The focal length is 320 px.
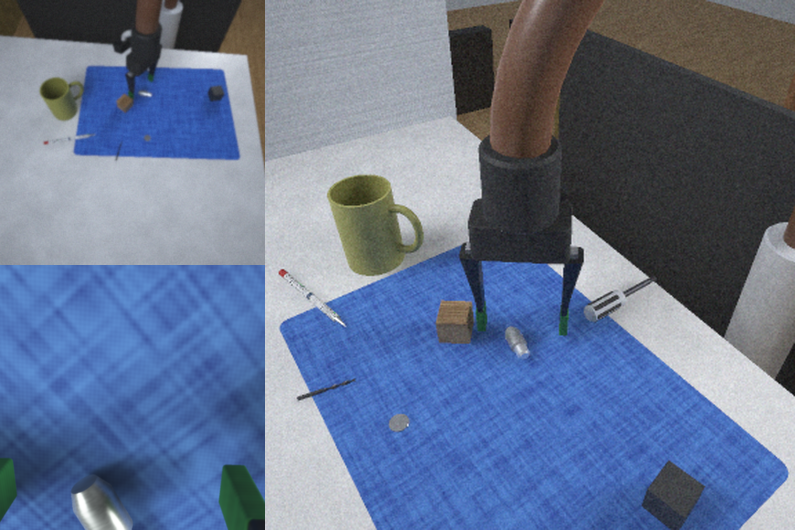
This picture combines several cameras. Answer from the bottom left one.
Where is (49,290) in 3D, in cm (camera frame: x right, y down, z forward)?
(-2.9, -3.7, 11.2)

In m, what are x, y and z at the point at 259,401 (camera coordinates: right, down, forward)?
(0.048, 0.001, 0.120)

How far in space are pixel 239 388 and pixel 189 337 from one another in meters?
0.027

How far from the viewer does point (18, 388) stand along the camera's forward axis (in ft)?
0.403

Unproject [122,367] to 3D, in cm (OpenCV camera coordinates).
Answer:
(-0.4, -1.1, 11.8)

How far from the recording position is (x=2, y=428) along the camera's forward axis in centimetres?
12.8

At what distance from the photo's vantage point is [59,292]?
0.366 ft

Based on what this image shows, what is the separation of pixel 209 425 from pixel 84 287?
2.72 inches

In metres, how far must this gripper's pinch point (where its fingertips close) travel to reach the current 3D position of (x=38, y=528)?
0.049

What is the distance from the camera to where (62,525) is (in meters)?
0.140

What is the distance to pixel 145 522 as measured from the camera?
0.138 metres

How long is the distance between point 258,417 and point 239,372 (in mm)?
20

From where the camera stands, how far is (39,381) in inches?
4.78

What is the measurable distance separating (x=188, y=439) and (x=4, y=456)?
75 mm

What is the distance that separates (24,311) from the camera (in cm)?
11.4

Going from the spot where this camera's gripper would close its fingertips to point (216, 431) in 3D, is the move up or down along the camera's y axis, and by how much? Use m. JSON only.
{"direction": "up", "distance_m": 0.018}

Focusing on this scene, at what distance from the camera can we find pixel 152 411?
0.123 metres

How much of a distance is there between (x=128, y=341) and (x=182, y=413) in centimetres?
3.4

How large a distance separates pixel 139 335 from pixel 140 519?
79 millimetres

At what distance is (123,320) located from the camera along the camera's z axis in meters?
0.113
